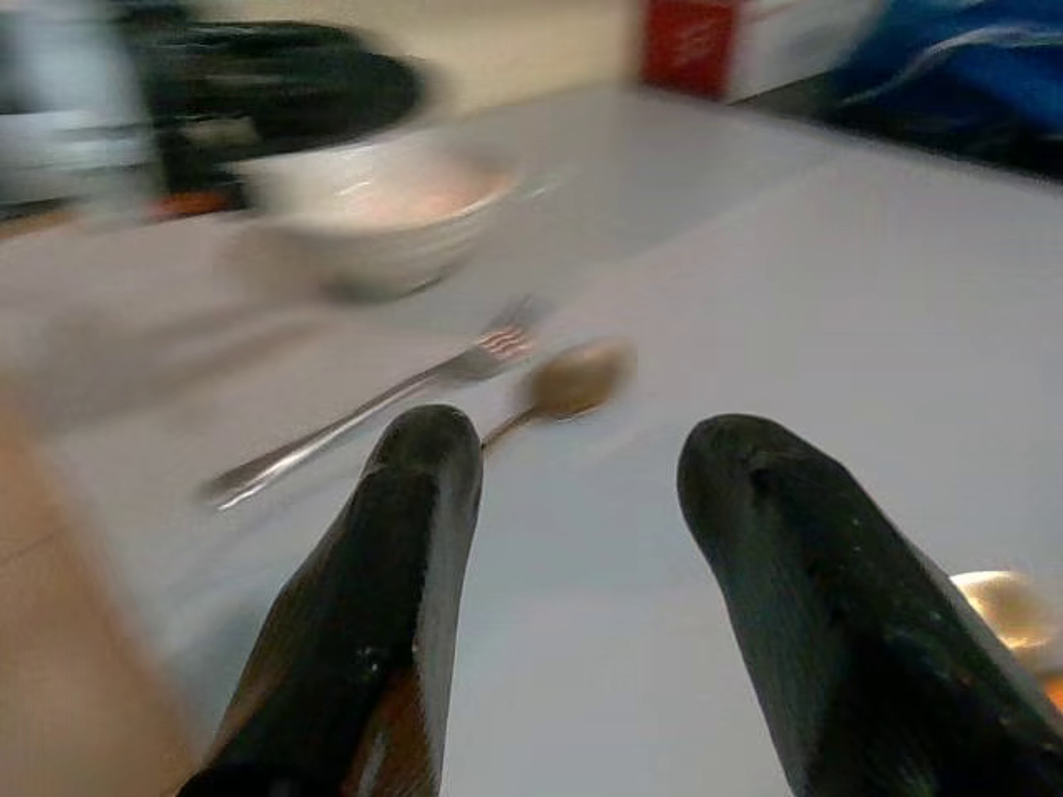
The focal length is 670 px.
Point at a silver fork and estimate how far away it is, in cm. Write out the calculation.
Position in the image: (504, 344)
Edge pixels: (216, 508), (534, 321)
Size in the image = √((534 − 216)² + (508 − 321)²) = 369 px
True size ≈ 18.7 cm
Distance = focal length × true size / size in the image = 670 × 18.7 / 369 = 34.0 cm
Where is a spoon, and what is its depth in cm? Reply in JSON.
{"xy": [582, 377], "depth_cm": 33.8}
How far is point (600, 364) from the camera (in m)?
0.35
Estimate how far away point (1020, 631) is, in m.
0.22
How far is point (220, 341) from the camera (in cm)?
37.7
